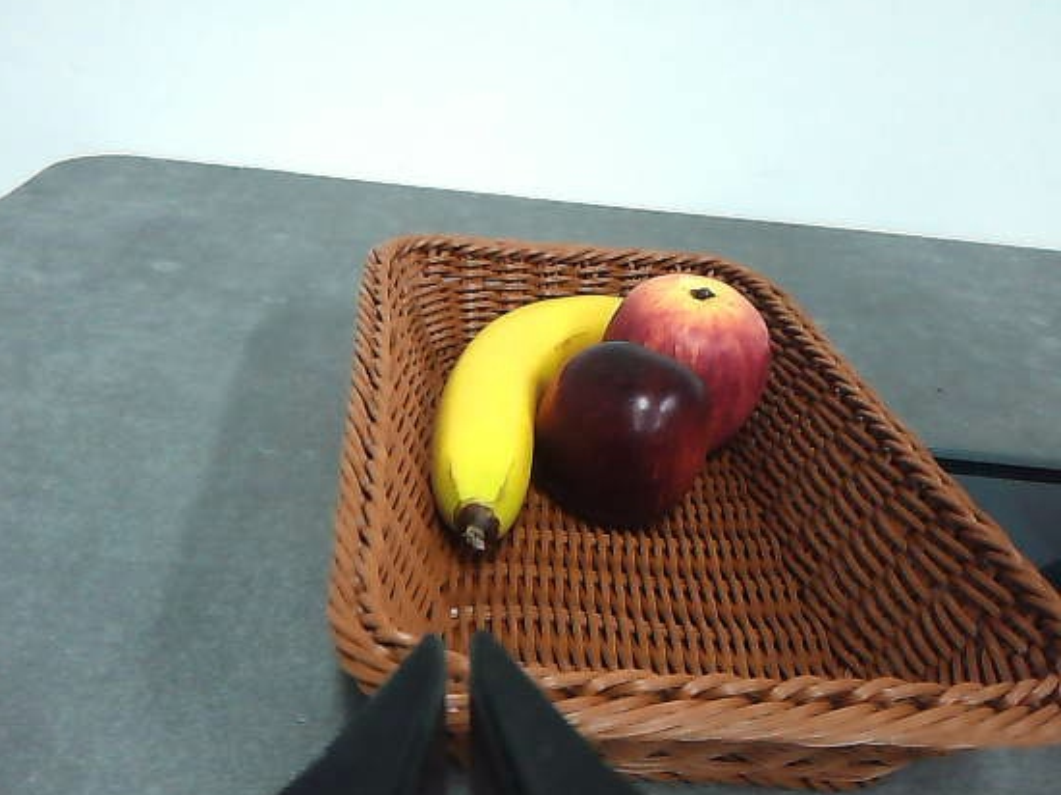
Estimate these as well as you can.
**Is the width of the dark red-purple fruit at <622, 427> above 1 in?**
yes

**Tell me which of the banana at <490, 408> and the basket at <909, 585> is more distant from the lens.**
banana

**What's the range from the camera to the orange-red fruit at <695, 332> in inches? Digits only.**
13.3

